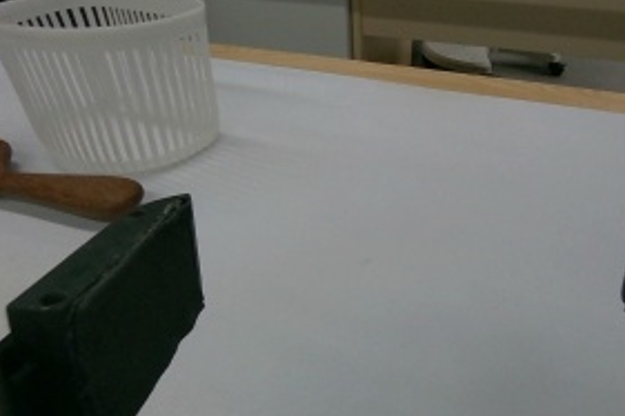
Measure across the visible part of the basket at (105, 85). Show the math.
True size ~ 12.9 cm
Edges: (20, 101), (203, 9)
Apparent size = sqrt((203 - 20)**2 + (101 - 9)**2) = 205 px
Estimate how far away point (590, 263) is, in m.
0.234
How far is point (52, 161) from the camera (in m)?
0.325
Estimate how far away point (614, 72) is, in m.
1.849
